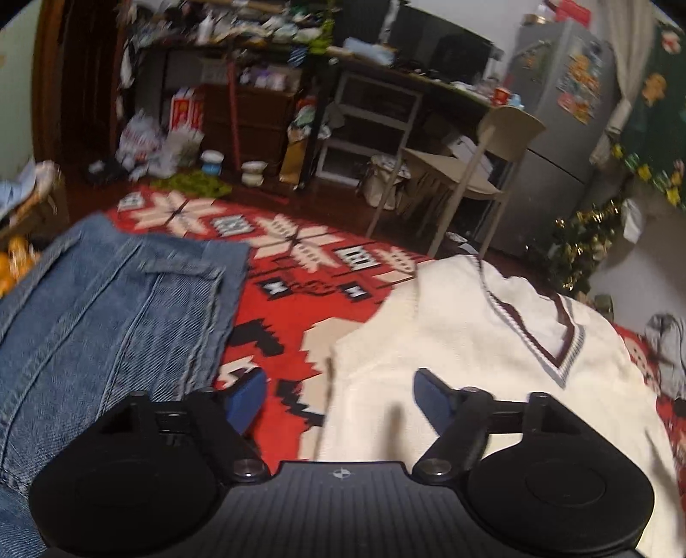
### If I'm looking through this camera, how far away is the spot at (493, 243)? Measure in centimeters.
Maybe 159.9 centimeters.

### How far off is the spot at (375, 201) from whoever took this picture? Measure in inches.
The spot at (375, 201) sits about 64.3 inches away.

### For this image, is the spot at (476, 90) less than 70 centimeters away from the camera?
no

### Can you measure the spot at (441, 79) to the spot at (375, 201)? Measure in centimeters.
Best guess: 86.2 centimeters.

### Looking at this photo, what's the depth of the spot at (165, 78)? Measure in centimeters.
Roughly 148.3 centimeters from the viewpoint.

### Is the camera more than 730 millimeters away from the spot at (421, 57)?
yes

